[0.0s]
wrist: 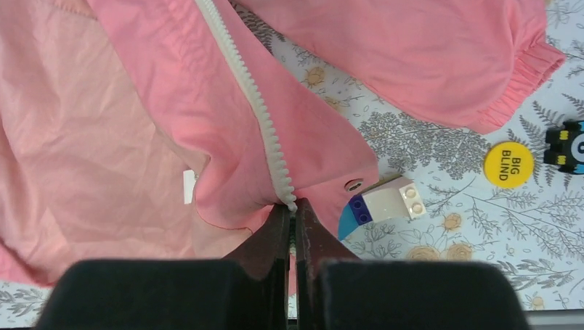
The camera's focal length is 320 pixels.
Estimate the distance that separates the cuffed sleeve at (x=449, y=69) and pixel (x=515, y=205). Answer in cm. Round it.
~17 cm.
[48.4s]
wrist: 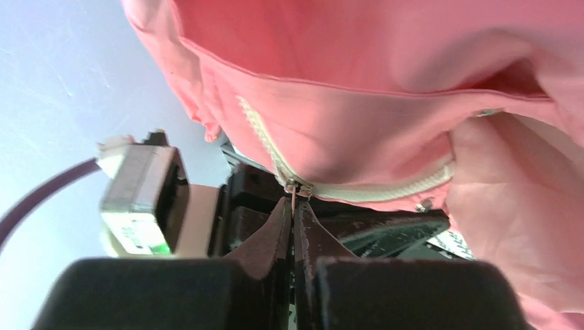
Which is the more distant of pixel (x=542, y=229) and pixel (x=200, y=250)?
Pixel (x=200, y=250).
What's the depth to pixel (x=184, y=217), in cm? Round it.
~17 cm.
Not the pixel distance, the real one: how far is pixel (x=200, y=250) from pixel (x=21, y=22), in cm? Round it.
~63 cm.
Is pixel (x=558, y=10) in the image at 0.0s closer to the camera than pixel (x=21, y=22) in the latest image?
Yes.
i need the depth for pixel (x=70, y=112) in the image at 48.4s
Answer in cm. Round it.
~60 cm.
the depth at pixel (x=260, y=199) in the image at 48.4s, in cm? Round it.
~18 cm.
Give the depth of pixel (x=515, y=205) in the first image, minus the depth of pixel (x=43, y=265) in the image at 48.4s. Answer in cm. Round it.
-29 cm.
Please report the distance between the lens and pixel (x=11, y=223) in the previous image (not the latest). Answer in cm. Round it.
~37 cm.
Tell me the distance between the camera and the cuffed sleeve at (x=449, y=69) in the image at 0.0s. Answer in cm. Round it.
~30 cm.
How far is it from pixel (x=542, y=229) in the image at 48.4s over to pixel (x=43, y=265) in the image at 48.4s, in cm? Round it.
~80 cm.
